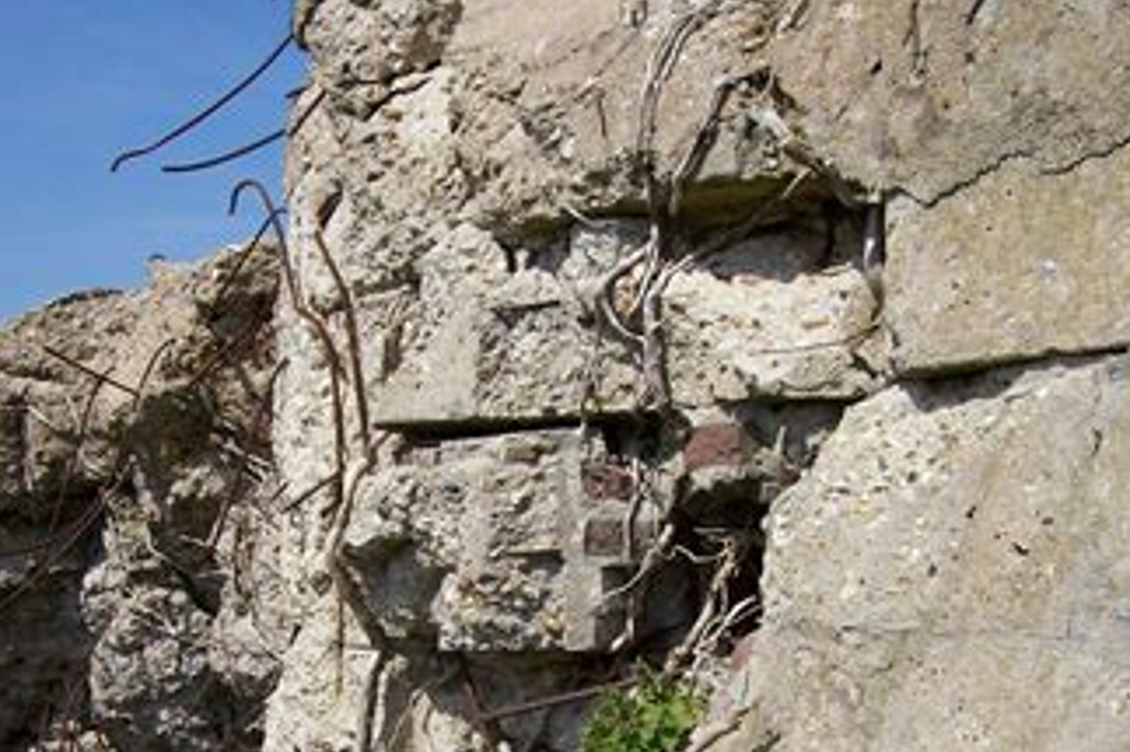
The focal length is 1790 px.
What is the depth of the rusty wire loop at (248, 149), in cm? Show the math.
Opposite edges: (167, 174), (322, 88)
True size ≈ 31.0 cm
Apparent size = √((322 − 167)² + (174 − 88)²) = 177 px
Distance from the camera = focal length × true size ÷ apparent size = 1790 × 31.0 ÷ 177 = 313.5 cm
